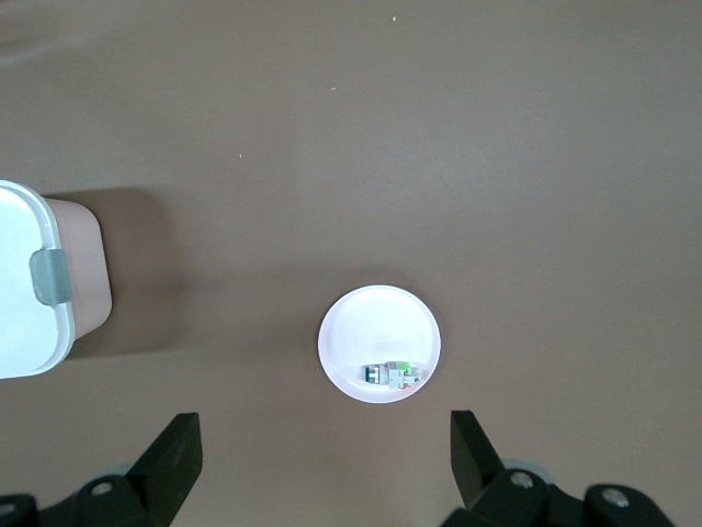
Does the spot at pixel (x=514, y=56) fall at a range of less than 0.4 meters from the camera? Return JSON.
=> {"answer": false}
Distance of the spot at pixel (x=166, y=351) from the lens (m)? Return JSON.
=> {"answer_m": 0.668}
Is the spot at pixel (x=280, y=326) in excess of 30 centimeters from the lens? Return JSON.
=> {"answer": true}
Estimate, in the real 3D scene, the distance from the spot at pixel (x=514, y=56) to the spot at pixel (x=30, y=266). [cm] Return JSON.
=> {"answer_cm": 68.8}
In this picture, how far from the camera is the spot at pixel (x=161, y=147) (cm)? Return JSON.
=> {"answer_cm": 62.9}
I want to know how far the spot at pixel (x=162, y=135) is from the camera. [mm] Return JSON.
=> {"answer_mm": 627}
